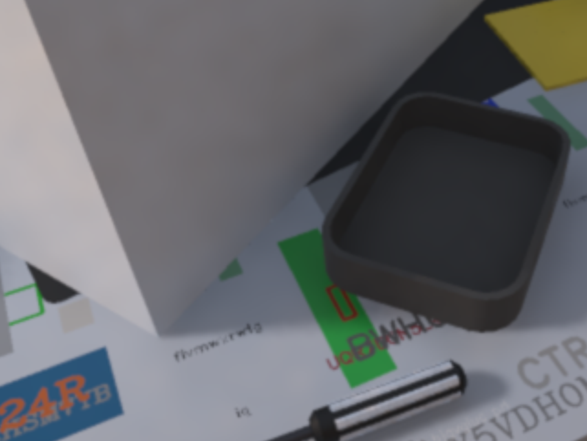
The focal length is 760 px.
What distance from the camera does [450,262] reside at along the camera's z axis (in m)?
0.401

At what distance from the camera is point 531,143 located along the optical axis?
0.449 metres

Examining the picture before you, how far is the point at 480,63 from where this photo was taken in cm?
52.2

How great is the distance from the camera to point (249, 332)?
0.390 m

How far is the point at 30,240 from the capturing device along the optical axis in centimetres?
41.1

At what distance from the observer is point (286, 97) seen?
15.82 inches

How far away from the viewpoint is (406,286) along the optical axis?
37.2 cm
